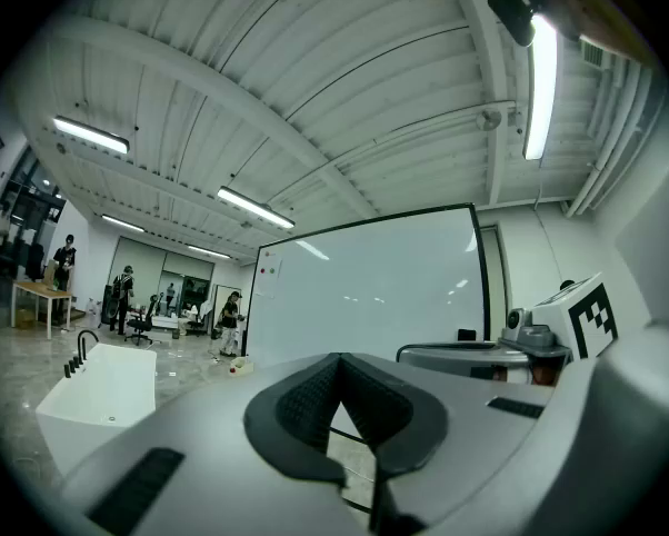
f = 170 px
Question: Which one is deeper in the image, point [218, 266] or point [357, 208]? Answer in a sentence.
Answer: My answer is point [218, 266].

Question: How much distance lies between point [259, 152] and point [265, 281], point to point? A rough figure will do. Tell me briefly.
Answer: About 160 cm apart.

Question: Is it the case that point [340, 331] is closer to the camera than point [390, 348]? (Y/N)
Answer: N.

